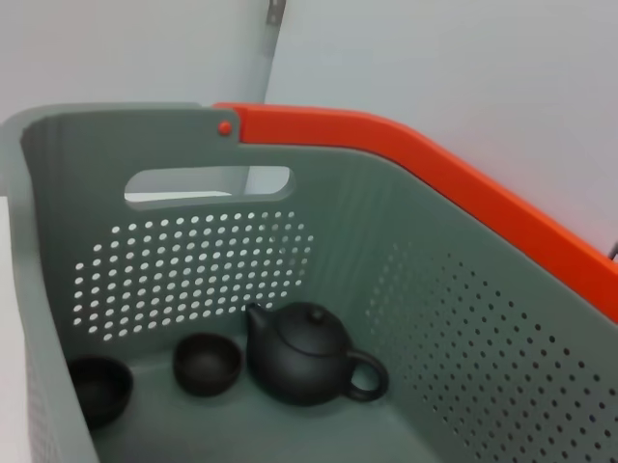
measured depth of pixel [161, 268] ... 37.7 cm.
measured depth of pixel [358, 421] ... 42.1 cm.
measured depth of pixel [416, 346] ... 41.8 cm.
